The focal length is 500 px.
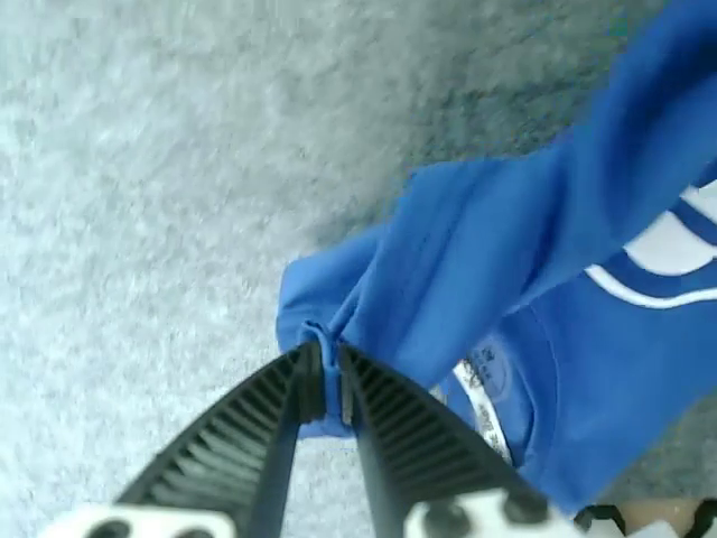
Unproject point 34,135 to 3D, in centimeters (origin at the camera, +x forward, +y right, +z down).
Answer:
(24.1, -15.3, -6.4)

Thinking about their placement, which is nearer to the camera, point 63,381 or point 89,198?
point 89,198

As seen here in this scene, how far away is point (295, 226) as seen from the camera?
23.6 centimetres

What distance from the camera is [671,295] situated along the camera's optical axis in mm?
196

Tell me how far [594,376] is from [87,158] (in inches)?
9.66

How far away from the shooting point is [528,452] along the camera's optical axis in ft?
0.693

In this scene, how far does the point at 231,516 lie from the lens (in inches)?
3.00

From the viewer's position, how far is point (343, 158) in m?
0.225

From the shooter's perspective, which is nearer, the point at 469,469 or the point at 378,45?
the point at 469,469

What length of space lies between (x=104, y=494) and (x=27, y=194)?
0.562ft

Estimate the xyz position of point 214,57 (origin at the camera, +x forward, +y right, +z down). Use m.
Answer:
(0.221, -0.062, -0.093)

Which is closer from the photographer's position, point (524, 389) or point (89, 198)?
point (524, 389)

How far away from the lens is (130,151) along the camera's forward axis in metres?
0.236

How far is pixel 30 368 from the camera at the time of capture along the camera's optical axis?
27.5cm

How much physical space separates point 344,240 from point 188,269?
7.9 centimetres

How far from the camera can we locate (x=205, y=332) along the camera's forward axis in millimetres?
255

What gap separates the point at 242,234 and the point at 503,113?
128 millimetres

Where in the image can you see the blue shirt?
(539, 279)
